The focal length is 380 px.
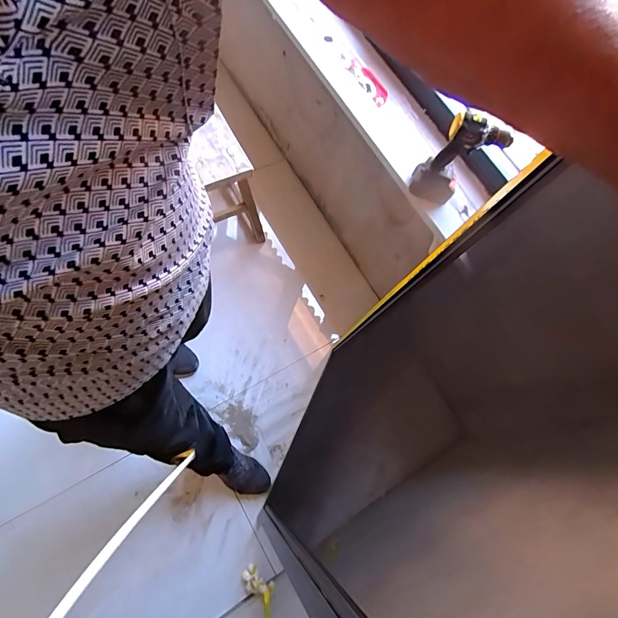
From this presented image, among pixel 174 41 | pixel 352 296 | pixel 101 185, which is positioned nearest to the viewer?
pixel 174 41

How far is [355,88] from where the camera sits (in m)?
1.129

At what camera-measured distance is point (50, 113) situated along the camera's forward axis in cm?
19.3

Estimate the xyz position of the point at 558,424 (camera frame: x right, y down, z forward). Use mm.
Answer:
(684, 319, 1052)

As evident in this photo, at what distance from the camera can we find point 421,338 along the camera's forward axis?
59.48 inches

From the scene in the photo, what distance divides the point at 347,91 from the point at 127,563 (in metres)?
1.490

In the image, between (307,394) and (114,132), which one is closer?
(114,132)

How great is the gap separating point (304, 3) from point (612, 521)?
144.5cm

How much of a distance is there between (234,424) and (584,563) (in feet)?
3.095

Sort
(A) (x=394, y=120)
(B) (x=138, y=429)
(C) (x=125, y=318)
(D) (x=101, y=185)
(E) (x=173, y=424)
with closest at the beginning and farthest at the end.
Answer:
(D) (x=101, y=185) → (C) (x=125, y=318) → (B) (x=138, y=429) → (E) (x=173, y=424) → (A) (x=394, y=120)

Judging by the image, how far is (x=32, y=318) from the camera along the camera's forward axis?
0.263m

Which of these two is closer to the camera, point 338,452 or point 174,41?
point 174,41

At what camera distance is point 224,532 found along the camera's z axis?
1.124 m

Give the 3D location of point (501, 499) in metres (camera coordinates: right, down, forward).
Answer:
(0.398, 0.394, 0.792)

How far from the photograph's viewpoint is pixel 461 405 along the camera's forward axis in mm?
1331

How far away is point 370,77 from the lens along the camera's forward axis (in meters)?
1.114

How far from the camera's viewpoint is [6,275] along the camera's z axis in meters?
0.235

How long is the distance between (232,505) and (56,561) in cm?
50.9

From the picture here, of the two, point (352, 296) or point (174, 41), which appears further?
point (352, 296)

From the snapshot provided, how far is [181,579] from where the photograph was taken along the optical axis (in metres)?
1.066

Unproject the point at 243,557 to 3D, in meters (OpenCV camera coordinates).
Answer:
(-0.189, 0.717, 1.107)

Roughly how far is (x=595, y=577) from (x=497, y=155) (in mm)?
946

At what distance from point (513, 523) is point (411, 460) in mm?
395
